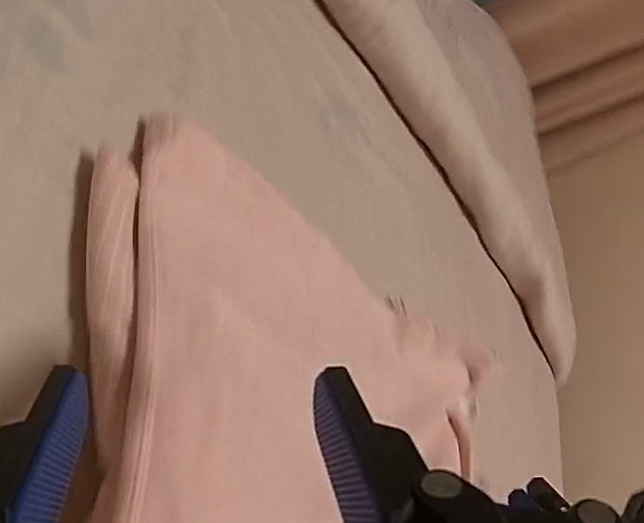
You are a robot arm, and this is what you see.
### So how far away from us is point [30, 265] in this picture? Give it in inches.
7 inches

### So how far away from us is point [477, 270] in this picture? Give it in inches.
30 inches

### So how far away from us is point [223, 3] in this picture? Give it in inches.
14 inches

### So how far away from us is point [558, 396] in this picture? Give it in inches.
61 inches

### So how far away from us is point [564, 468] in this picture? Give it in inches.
57 inches

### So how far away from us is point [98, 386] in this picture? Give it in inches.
7 inches

